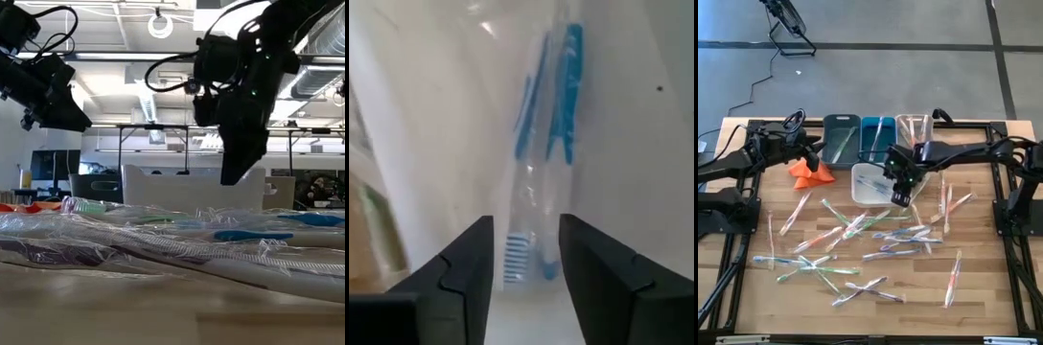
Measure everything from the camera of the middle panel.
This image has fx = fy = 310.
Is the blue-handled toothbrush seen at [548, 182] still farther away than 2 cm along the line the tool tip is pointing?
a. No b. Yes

b.

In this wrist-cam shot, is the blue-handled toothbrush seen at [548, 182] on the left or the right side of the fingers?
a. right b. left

a.

